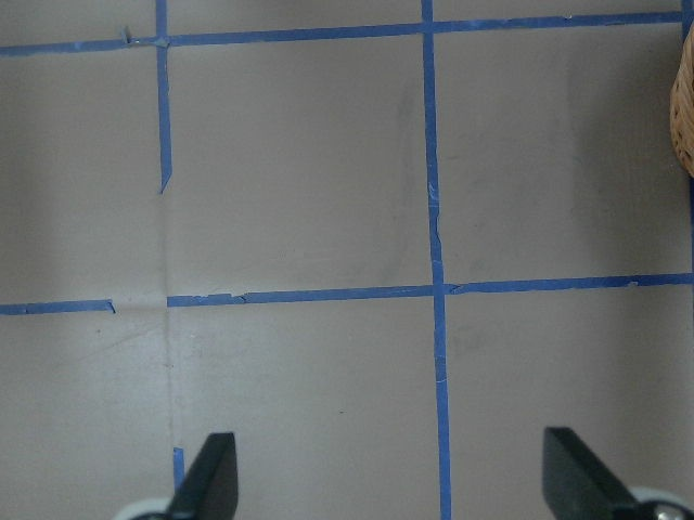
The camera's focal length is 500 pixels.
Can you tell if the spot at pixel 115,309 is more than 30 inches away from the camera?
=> no
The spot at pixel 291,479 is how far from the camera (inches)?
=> 18.4 inches
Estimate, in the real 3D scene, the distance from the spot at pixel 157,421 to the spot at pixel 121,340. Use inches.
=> 3.2 inches
